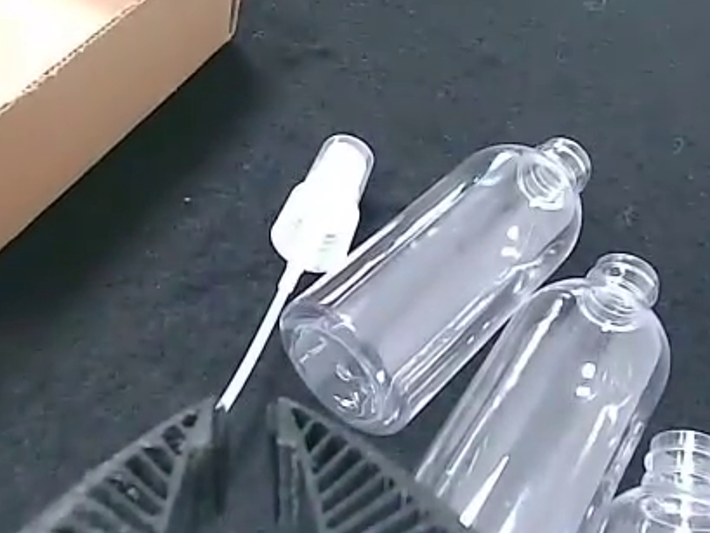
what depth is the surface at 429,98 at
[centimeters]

26

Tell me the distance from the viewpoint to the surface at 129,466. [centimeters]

12

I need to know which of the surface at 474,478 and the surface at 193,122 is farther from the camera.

surface at 193,122

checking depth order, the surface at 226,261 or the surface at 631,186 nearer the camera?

surface at 226,261

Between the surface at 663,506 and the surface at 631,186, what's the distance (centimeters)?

11

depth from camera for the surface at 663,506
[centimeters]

18

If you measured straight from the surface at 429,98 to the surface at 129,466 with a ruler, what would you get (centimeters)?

18

